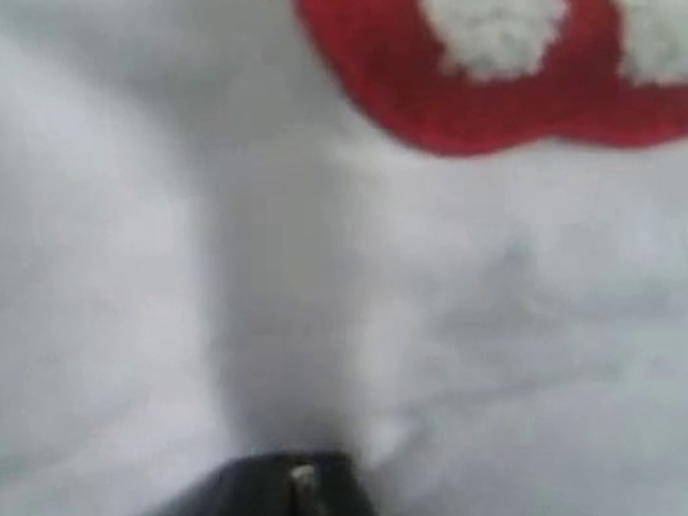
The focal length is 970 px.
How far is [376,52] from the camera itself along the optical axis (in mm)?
116

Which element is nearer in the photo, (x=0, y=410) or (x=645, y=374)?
(x=0, y=410)

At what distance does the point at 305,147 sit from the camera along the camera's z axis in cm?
11.5

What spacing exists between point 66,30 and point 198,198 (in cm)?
2.3

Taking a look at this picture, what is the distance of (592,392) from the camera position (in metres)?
0.133

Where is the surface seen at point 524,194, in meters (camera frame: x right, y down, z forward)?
(0.023, -0.008, 0.126)

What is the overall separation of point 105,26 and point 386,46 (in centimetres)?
3.3

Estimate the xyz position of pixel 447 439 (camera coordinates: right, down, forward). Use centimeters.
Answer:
(1.3, 2.3, 12.5)

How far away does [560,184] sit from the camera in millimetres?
128

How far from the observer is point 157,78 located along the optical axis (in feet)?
0.352

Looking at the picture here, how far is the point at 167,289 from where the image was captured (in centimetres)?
11.0

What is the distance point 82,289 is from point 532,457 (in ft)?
0.206

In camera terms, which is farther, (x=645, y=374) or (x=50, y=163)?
(x=645, y=374)

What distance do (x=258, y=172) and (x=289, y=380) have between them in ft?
0.083

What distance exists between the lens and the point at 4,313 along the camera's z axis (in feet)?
0.334

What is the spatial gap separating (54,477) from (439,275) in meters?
0.052

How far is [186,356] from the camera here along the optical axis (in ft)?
0.366

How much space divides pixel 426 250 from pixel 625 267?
30 millimetres

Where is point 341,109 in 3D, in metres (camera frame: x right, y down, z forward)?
(0.000, -0.018, 0.116)

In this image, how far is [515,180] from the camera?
0.126 m
